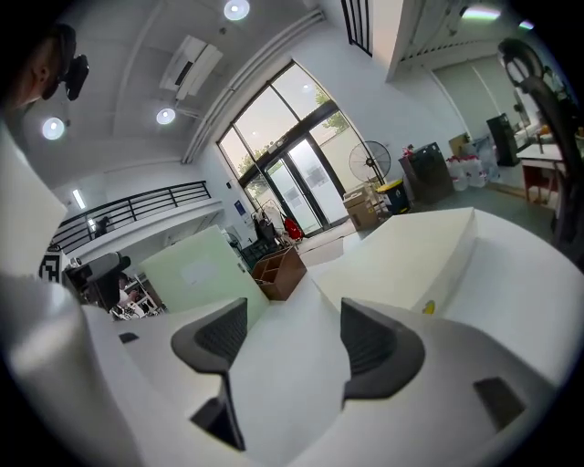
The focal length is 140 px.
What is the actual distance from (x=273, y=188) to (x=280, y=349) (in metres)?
3.843

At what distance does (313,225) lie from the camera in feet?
12.186

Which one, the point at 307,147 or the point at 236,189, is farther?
the point at 236,189

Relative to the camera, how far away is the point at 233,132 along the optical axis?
144.52 inches

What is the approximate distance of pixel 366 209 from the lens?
2.267 meters

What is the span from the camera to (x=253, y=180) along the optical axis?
3.978 meters

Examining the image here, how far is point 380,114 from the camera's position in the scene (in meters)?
1.925

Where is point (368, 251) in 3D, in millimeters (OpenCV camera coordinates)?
(178, 50, 293)

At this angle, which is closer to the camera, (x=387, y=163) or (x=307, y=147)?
(x=387, y=163)

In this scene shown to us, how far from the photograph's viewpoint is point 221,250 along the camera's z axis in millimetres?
391

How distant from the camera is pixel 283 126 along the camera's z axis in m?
3.033

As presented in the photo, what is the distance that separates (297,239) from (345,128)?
294.8 cm

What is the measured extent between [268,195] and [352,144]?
2593mm

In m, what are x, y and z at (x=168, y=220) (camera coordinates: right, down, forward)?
(-3.300, -0.259, 2.931)

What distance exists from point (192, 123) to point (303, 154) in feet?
14.133

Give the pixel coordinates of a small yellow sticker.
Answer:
(428, 307)

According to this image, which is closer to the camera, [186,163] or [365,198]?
[365,198]

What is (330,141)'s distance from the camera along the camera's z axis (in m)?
2.791
